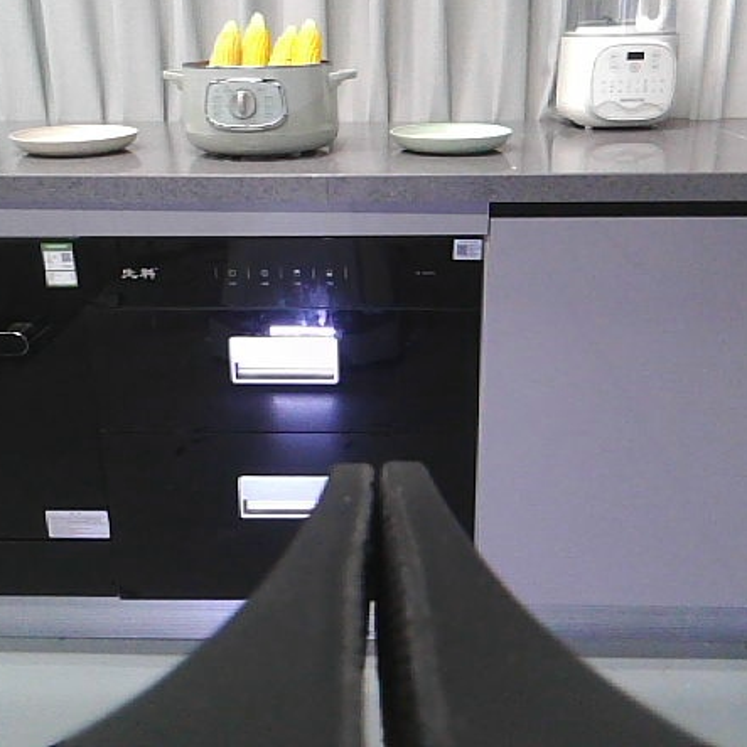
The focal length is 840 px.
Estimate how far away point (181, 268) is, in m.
1.215
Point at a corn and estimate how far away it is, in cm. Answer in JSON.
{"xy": [257, 37], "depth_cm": 138.2}
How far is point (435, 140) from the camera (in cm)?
127.1
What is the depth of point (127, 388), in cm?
128.6
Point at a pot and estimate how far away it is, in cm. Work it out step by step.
Position in the image: (241, 110)
Edges: (260, 68), (260, 154)
Span in pixels = 154 − 68 = 86 px
Physical span ≈ 12.3 cm
Depth = focal length × physical span ÷ span in pixels = 840 × 12.3 ÷ 86 = 120.1 cm
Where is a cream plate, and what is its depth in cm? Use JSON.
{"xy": [483, 135], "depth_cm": 129.3}
